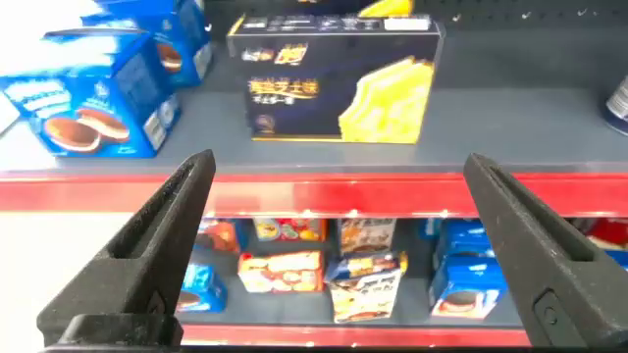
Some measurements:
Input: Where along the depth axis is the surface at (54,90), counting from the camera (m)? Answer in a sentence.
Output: The estimated depth of the surface at (54,90) from the camera is 0.267 m.
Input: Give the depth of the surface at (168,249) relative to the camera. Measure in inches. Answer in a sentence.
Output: Looking through the camera, the surface at (168,249) is about 3.5 in away.
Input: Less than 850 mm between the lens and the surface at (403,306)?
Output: yes
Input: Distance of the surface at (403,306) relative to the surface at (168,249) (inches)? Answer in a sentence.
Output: The estimated distance from the surface at (403,306) to the surface at (168,249) is 24.2 in.
